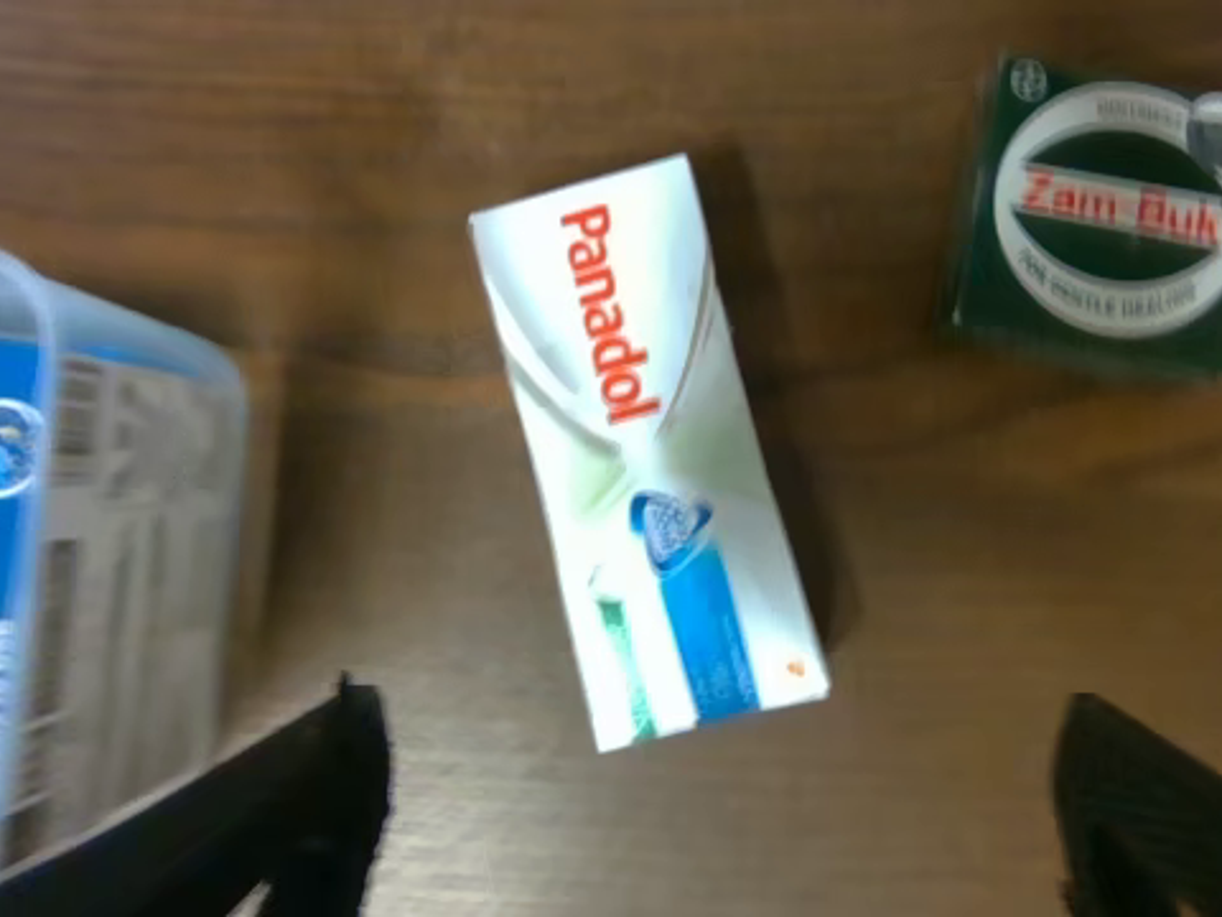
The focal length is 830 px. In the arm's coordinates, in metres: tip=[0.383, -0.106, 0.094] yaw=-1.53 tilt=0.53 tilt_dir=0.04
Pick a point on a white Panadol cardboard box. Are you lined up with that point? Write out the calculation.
White Panadol cardboard box: at (686, 607)
Going straight down, the gripper lands at: (723, 660)
Error right in the image ≈ -0.008 m
Error up in the image ≈ 0.010 m
Image right, in the arm's axes = (cos(yaw), sin(yaw)) = (cos(-1.53), sin(-1.53)) = (0.041, -0.999)
Image up, in the arm's axes = (-sin(yaw), cos(yaw)) = (0.999, 0.041)
Move = error right · image right + error up · image up = -0.008 · (0.041, -0.999) + 0.010 · (0.999, 0.041) = (0.010, 0.008) m
Goal = tip + move = (0.383, -0.106) + (0.010, 0.008) = (0.393, -0.098) m
Distance to move = √(0.010² + 0.008²) = 0.013 m
Lined up (within 0.02 m)? 0.013 < 0.02, so yes
